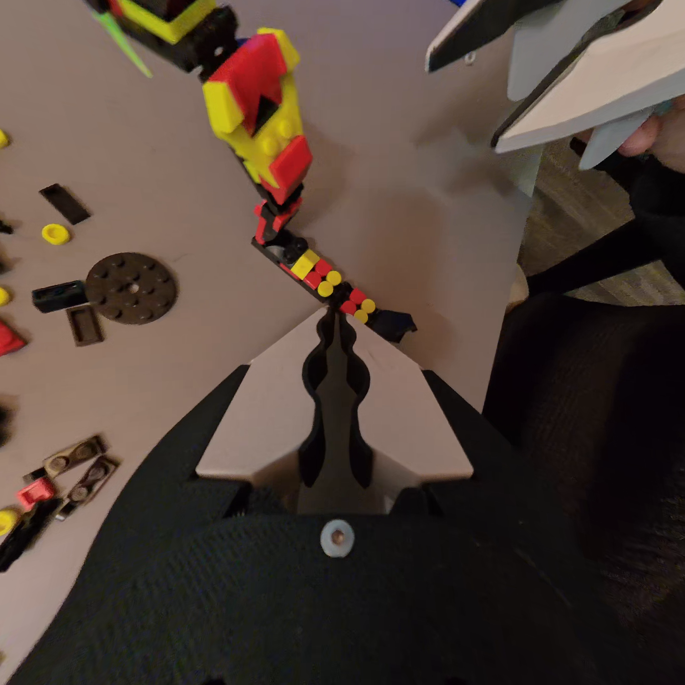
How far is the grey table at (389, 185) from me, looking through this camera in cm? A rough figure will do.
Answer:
19 cm
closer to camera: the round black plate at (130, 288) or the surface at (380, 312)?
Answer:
the round black plate at (130, 288)
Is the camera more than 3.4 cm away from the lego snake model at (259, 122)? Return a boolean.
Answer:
true
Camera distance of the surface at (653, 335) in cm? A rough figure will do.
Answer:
17 cm
